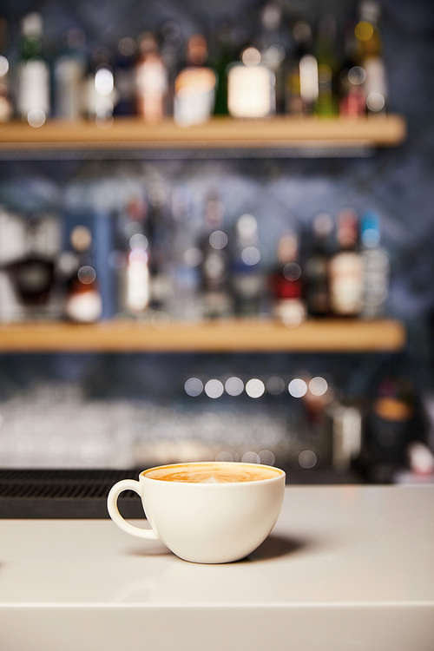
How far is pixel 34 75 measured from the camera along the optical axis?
1.95 meters

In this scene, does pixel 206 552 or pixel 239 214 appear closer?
pixel 206 552

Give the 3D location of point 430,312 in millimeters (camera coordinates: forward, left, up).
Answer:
(2146, -625, 37)

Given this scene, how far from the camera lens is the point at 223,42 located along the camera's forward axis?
209 cm

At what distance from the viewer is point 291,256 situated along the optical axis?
80.4 inches

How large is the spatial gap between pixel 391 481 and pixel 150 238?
0.91m

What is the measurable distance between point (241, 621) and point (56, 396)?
1649mm

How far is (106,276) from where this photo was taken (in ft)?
6.51

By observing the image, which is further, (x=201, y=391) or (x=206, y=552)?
(x=201, y=391)

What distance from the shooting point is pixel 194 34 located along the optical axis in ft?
7.00

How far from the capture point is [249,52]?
205cm

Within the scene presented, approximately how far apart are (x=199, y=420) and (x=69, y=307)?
0.47 metres

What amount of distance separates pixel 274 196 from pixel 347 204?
21 cm

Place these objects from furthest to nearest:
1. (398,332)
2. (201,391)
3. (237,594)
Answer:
(201,391), (398,332), (237,594)

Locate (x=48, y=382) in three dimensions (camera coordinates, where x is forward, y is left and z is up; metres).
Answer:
(2.15, 0.49, -0.17)

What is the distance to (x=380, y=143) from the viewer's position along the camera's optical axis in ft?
6.63

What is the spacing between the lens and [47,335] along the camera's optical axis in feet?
5.91

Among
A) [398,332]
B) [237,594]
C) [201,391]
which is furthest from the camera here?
[201,391]

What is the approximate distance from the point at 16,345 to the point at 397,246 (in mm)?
1113

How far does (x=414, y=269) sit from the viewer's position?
2.15 meters

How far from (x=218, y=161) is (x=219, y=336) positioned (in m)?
0.61

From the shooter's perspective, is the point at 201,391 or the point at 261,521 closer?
the point at 261,521

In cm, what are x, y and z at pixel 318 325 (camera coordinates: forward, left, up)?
(181, -25, 0)
